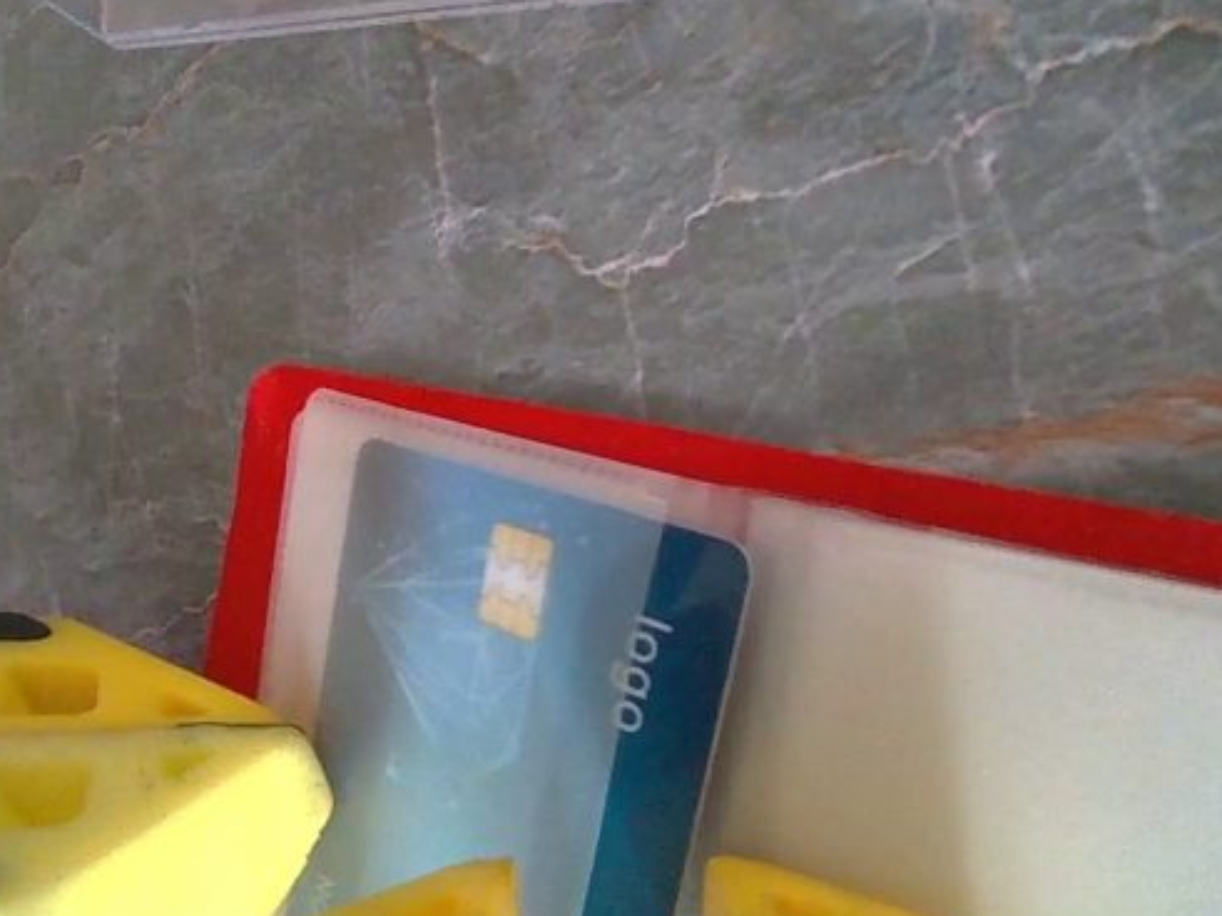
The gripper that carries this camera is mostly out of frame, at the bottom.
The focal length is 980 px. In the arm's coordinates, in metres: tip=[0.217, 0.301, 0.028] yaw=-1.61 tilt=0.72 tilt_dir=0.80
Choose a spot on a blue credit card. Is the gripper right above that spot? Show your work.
Blue credit card: at (531, 747)
Where the gripper would land: (650, 887)
Offset right in the image ≈ -0.014 m
Offset up in the image ≈ 0.012 m
Image right, in the arm's axes = (cos(yaw), sin(yaw)) = (cos(-1.61), sin(-1.61)) = (-0.039, -0.999)
Image up, in the arm's axes = (-sin(yaw), cos(yaw)) = (0.999, -0.039)
Move = offset right × image right + offset up × image up = -0.014 × (-0.039, -0.999) + 0.012 × (0.999, -0.039) = (0.013, 0.014) m
New position = tip + move = (0.217, 0.301) + (0.013, 0.014) = (0.230, 0.315) m
Distance to move = √(0.013² + 0.014²) = 0.019 m
Lined up (within 0.02 m)? 0.019 < 0.02, so yes
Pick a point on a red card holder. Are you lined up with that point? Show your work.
Red card holder: at (929, 504)
Where the gripper would land: (650, 887)
Offset right in the image ≈ 0.027 m
Offset up in the image ≈ 0.038 m
Image right, in the arm's axes = (cos(yaw), sin(yaw)) = (cos(-1.61), sin(-1.61)) = (-0.039, -0.999)
Image up, in the arm's axes = (-sin(yaw), cos(yaw)) = (0.999, -0.039)
Move = offset right × image right + offset up × image up = 0.027 × (-0.039, -0.999) + 0.038 × (0.999, -0.039) = (0.037, -0.028) m
New position = tip + move = (0.217, 0.301) + (0.037, -0.028) = (0.254, 0.273) m
Distance to move = √(0.037² + (-0.028)²) = 0.046 m
Lined up (within 0.02 m)? 0.046 ≥ 0.02, so no
